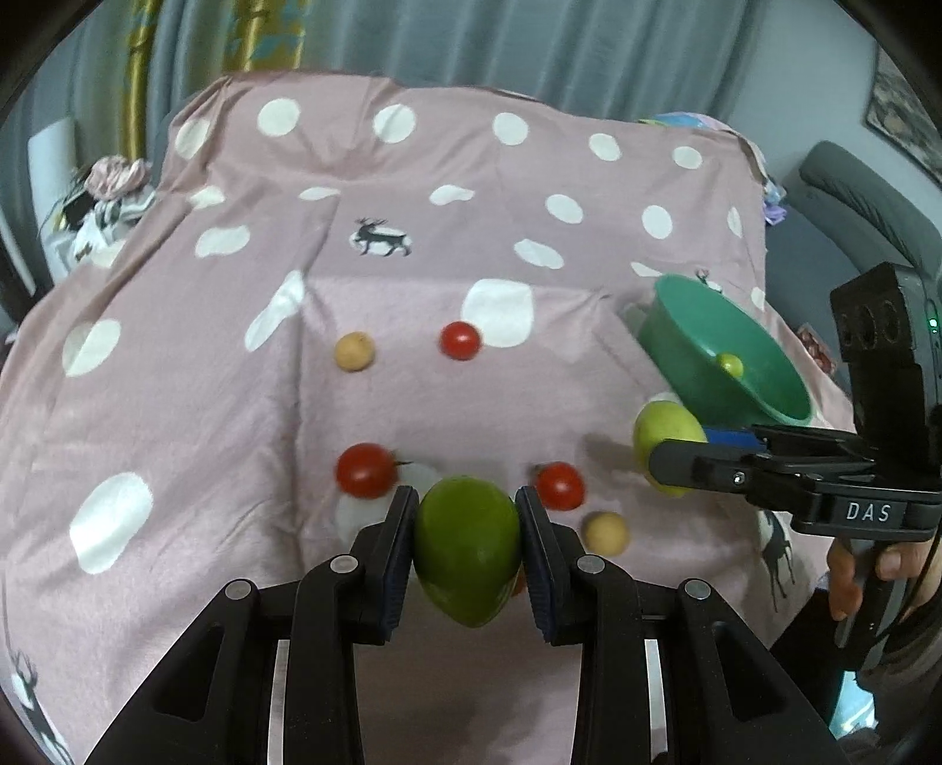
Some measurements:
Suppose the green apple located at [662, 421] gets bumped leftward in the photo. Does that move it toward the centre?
Yes
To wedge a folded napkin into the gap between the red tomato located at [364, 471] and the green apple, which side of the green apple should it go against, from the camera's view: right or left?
Left
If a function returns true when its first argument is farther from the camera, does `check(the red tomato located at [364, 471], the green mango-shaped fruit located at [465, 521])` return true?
Yes
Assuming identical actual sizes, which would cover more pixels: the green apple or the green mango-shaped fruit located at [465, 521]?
The green mango-shaped fruit
